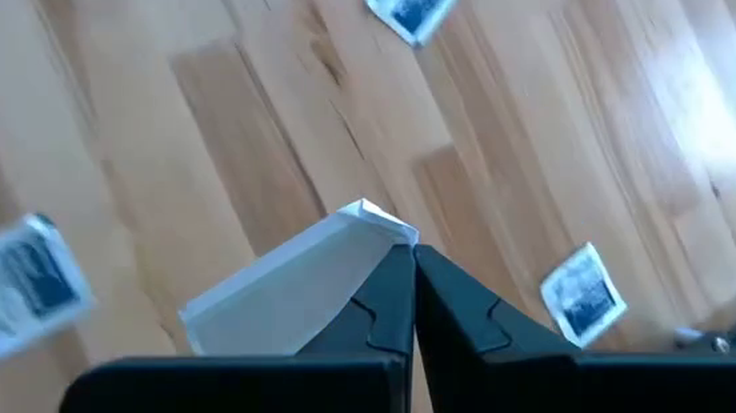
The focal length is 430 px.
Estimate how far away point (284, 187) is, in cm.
25.1
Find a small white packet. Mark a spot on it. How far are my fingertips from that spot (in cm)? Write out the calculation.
Where the fingertips would meet: at (417, 260), depth: about 10.9 cm
Small white packet: at (586, 305), depth: about 29.6 cm
Ahead = object depth - fingertip depth = 29.6 - 10.9 = 18.7 cm
Right of the fingertips: about 13.4 cm
Down from the fingertips: about 6.4 cm
Distance = sqrt(ahead^2 + right^2 + down^2) = sqrt(18.7^2 + 13.4^2 + 6.4^2) = 23.9 cm
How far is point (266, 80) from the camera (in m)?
0.253
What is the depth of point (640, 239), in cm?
31.5
